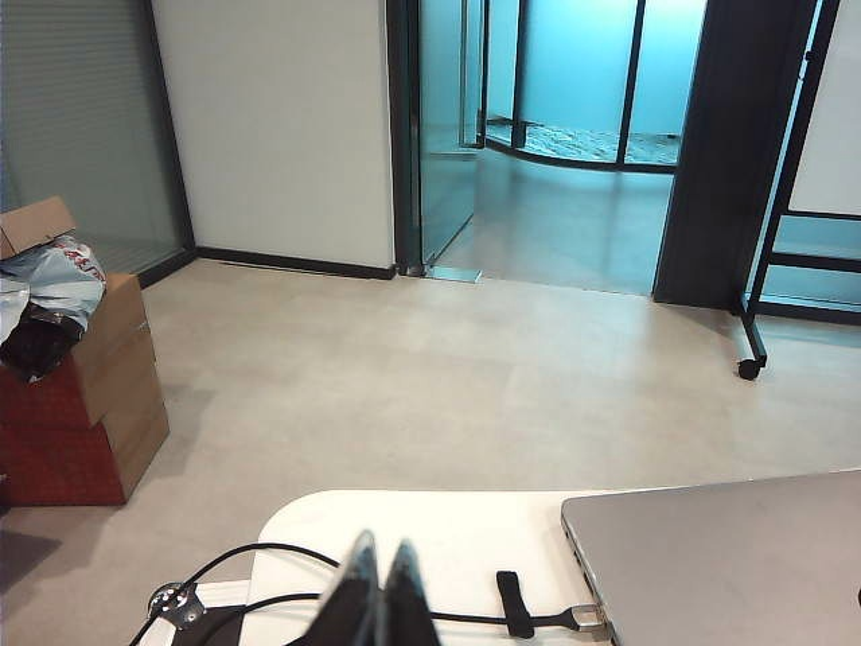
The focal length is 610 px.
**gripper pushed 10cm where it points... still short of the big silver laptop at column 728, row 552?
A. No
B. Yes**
B

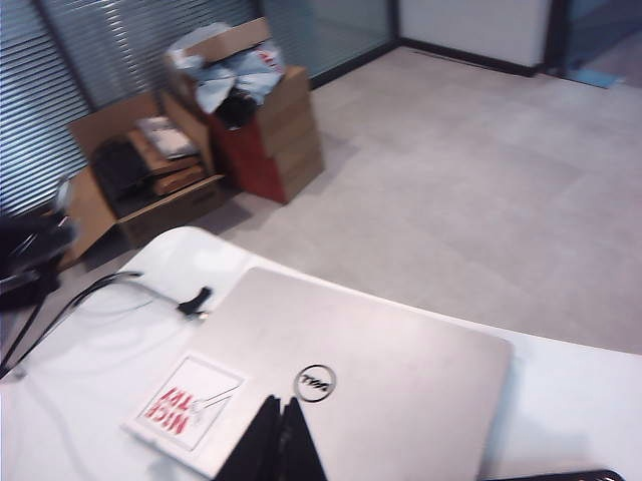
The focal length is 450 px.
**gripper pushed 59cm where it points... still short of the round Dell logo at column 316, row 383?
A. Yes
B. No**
B

